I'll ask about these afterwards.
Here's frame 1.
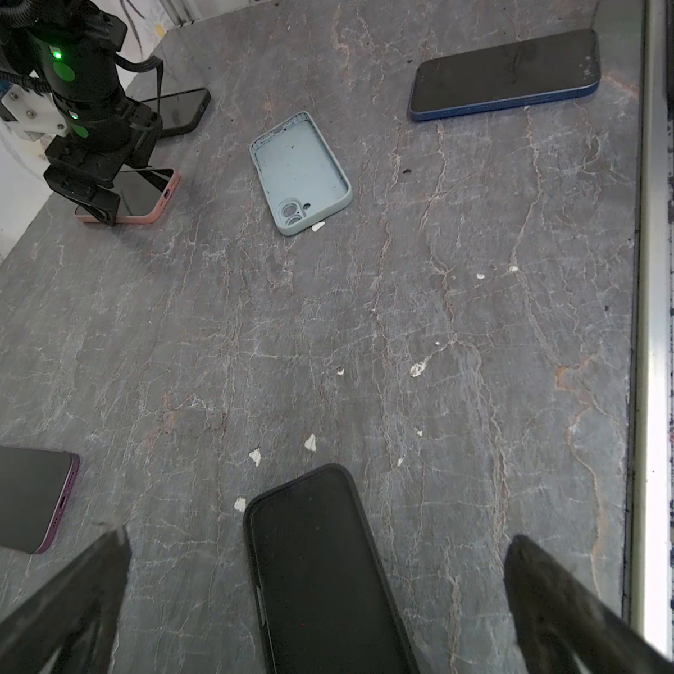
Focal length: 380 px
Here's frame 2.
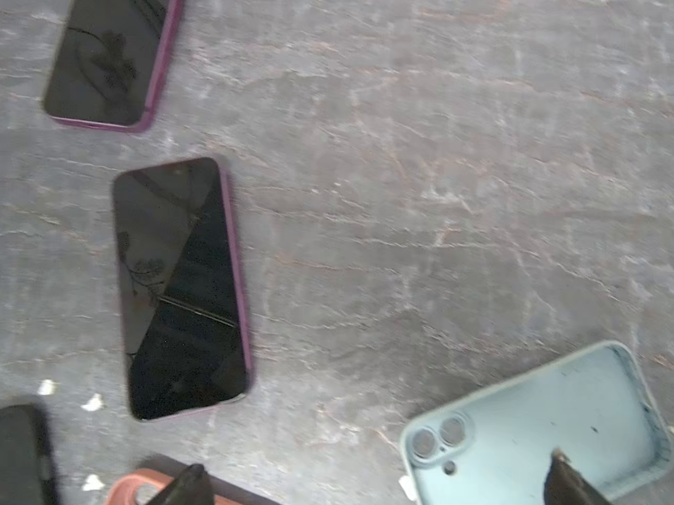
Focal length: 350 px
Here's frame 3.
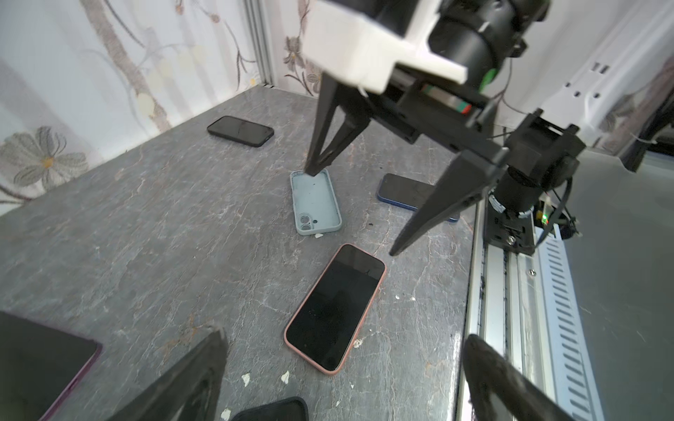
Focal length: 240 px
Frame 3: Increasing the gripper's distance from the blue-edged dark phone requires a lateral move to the left.
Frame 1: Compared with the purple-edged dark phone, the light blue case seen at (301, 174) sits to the right in the photo.
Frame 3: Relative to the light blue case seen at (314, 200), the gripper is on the right.
